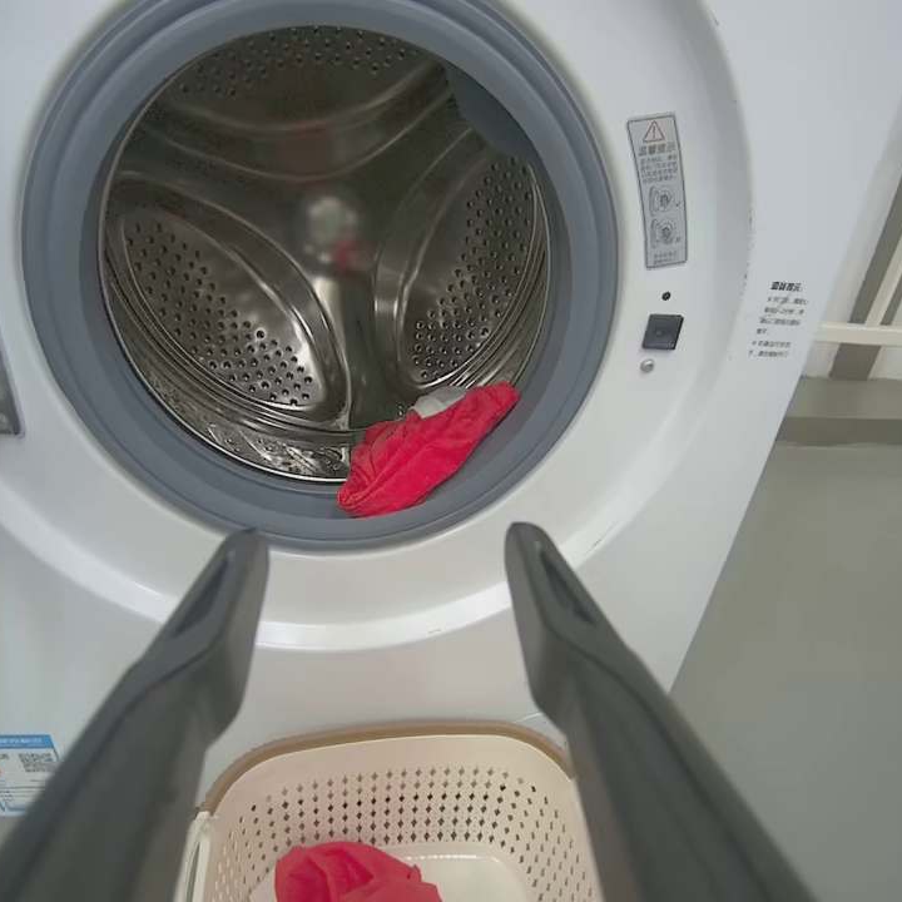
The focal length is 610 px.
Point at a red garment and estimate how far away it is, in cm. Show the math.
Location: (336, 872)
Opposite edges: (276, 871), (419, 871)
Size in pixels = 419 - 276 = 143 px
True size ≈ 12.0 cm
Depth = focal length · true size / size in pixels = 610 · 12.0 / 143 = 51.2 cm
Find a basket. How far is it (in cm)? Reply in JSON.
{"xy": [452, 793], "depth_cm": 54.1}
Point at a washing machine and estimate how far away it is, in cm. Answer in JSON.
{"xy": [51, 252], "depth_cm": 32.5}
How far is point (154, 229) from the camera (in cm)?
66.0
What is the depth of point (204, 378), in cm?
74.6
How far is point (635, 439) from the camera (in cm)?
42.5
